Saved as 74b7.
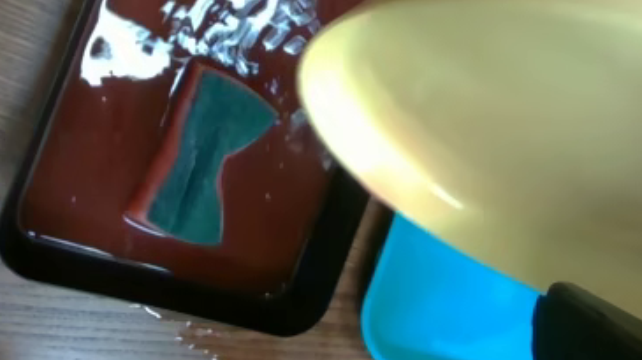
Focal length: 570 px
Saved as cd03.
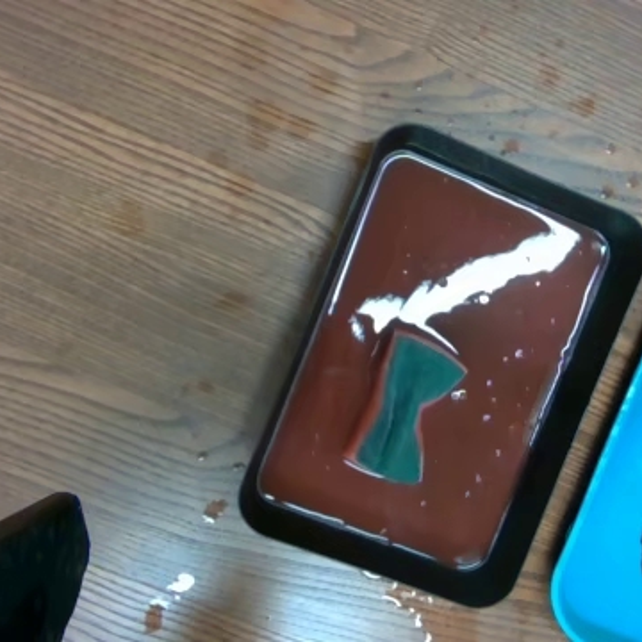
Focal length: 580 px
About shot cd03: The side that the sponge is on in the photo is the right.
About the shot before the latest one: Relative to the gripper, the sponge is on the left.
